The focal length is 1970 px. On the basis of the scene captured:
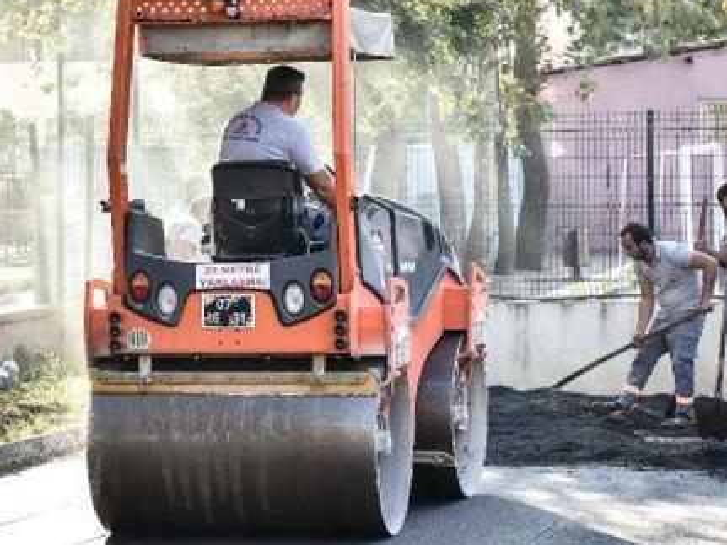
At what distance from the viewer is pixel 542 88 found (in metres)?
26.2

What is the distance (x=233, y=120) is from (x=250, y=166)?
1.28 feet

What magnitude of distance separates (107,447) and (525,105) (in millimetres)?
14177

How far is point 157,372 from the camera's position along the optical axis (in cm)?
863

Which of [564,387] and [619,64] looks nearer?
[564,387]

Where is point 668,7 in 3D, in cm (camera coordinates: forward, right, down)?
(2372, 369, -320)

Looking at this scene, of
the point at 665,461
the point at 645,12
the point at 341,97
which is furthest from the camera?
the point at 645,12

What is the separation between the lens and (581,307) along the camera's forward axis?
16357 millimetres

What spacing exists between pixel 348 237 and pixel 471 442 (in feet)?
7.66

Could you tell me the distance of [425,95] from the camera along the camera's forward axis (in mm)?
19356

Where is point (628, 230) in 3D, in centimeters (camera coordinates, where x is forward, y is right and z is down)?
(1403, 189, -30)

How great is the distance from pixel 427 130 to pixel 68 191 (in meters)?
4.31

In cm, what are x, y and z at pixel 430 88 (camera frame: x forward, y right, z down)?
(1932, 66, -180)

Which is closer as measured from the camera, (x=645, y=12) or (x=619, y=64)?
(x=645, y=12)

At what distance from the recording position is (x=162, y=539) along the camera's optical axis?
28.8 feet

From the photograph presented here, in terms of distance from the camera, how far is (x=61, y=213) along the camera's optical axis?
1634 cm

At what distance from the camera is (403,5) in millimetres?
18392

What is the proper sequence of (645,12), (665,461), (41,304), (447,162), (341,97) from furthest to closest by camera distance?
1. (645,12)
2. (447,162)
3. (41,304)
4. (665,461)
5. (341,97)

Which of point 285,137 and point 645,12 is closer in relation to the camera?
point 285,137

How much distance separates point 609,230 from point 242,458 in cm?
916

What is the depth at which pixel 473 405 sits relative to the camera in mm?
10552

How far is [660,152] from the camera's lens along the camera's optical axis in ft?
55.7

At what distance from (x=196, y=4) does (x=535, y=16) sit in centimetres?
1267
